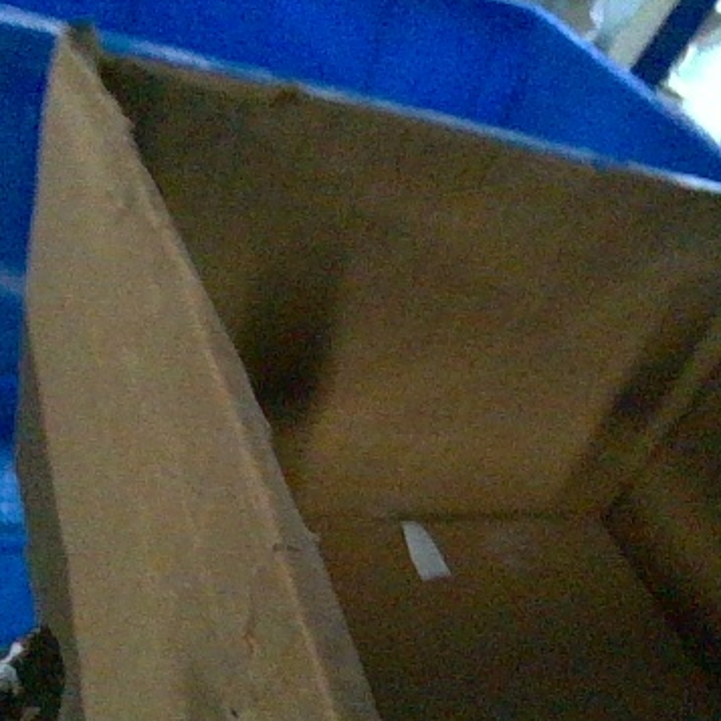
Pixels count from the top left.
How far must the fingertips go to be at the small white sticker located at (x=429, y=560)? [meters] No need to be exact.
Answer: Straight-line range from the fingertips to the small white sticker located at (x=429, y=560): 0.30 m.
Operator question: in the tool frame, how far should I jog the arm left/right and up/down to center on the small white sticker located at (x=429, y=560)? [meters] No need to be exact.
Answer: To line the gripper up with the small white sticker located at (x=429, y=560) in its own frame, it should move 0.03 m to the right and 0.17 m down.
